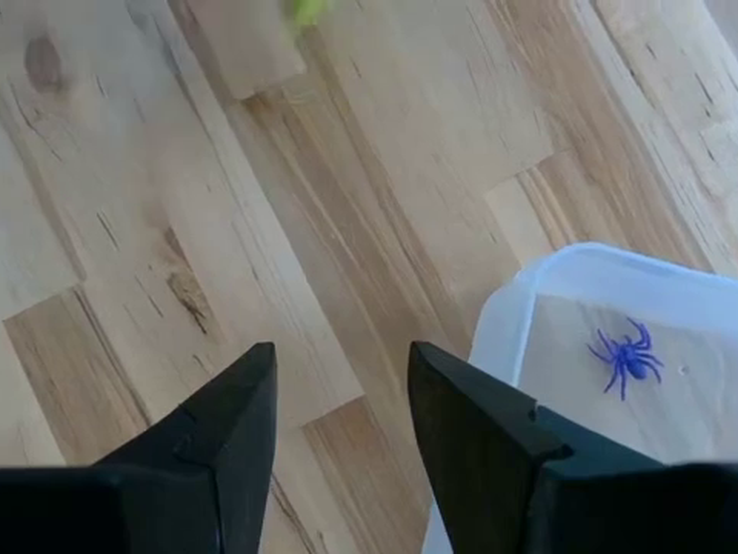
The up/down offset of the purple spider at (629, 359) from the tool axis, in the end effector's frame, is 5 centimetres down.
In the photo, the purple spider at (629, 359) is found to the right of the gripper.
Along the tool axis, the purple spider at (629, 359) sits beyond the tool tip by 9 centimetres.
